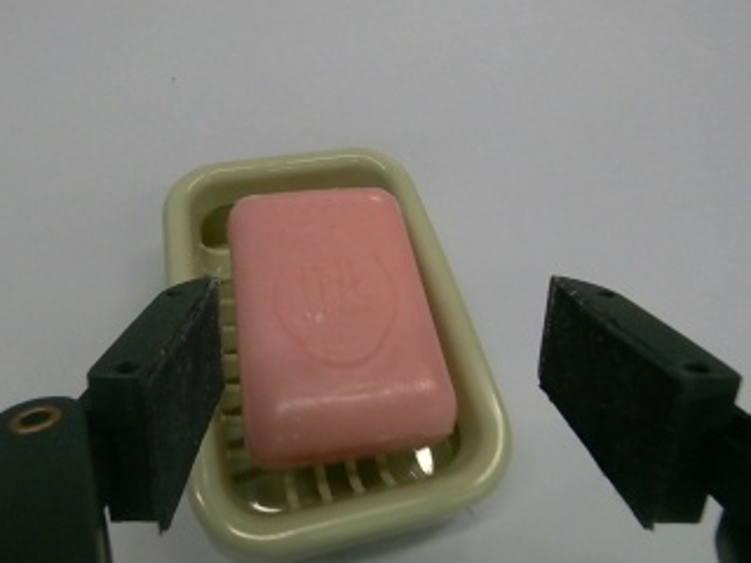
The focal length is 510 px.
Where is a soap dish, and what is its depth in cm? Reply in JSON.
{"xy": [348, 517], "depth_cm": 12.0}
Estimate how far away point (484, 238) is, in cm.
20.5
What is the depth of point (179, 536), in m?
0.142
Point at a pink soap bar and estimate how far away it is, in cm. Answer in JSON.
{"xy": [336, 322], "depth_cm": 13.0}
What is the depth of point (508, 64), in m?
0.262
